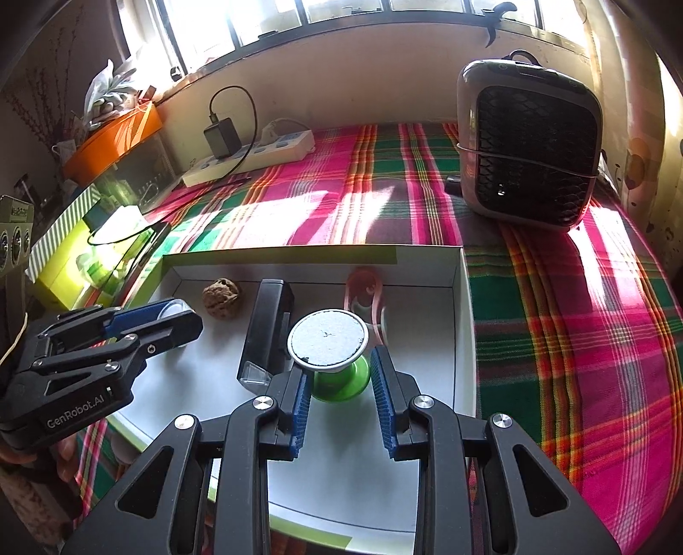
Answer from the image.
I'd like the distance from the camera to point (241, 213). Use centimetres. 28.0 cm
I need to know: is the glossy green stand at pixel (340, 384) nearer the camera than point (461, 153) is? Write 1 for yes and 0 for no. 1
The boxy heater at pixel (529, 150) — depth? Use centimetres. 12.6 cm
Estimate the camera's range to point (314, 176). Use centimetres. 30.0 cm
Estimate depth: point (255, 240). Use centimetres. 23.6 cm
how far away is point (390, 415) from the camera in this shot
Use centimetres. 7.4 cm
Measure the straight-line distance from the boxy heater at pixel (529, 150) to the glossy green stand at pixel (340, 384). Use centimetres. 18.9 cm
